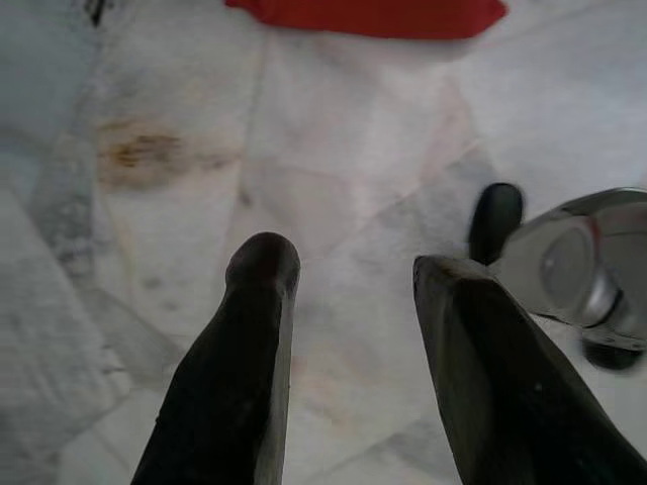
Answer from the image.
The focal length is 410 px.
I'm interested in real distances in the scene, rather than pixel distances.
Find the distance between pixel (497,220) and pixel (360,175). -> 21 cm
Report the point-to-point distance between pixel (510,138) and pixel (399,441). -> 50 cm
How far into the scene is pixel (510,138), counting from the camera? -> 58 cm
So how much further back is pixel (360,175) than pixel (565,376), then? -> 55 cm
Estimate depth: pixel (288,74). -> 60 cm
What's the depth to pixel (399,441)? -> 67 cm
